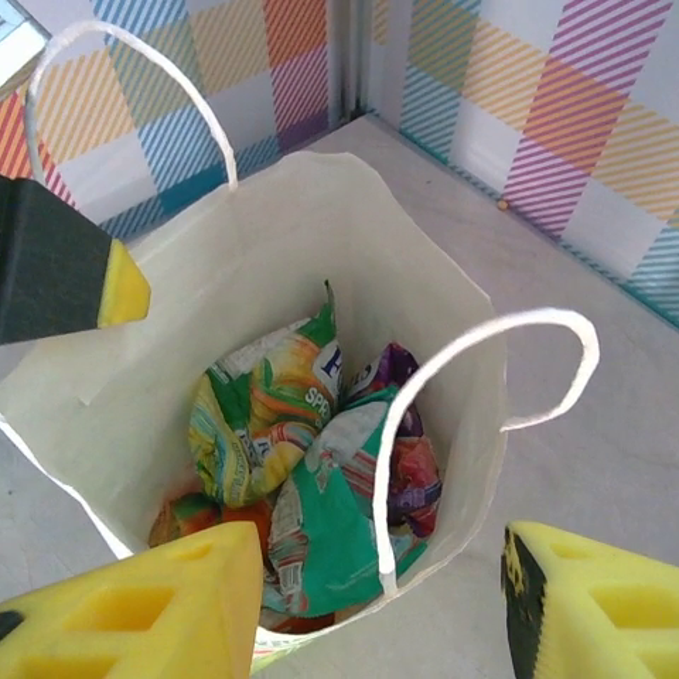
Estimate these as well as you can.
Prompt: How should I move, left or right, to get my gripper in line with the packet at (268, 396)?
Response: left

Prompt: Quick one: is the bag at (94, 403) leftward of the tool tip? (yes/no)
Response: yes

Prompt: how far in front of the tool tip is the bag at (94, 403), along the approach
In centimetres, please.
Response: 14.7 cm

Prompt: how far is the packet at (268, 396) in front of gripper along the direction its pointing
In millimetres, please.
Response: 226 mm

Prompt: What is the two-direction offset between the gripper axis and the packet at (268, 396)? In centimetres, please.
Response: 6.7 cm left; 11.0 cm down

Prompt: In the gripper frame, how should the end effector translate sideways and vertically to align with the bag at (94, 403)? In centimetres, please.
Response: 13.0 cm left; 6.6 cm down

